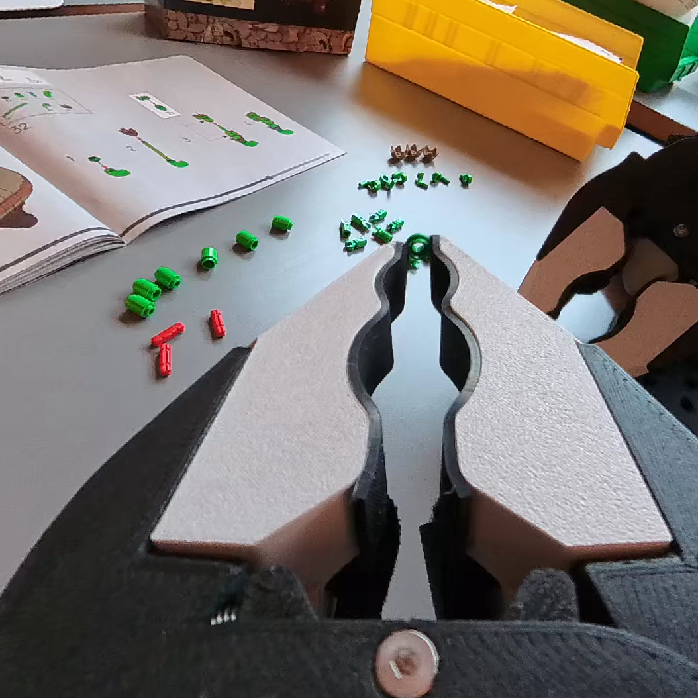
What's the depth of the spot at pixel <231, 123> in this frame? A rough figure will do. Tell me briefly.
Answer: That's 40 cm.
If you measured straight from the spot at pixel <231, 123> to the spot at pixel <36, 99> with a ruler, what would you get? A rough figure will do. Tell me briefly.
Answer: Just about 12 cm.
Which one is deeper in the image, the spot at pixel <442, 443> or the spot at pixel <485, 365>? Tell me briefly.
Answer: The spot at pixel <442, 443>, by depth.
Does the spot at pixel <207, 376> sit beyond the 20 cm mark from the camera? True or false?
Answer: False
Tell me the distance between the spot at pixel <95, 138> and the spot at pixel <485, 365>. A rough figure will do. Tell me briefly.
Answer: I'd say 33 cm.
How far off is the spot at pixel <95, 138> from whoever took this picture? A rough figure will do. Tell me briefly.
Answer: Close to 34 cm.
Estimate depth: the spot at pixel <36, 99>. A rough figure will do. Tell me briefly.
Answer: I'd estimate 35 cm.
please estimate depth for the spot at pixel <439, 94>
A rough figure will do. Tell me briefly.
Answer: About 54 cm.
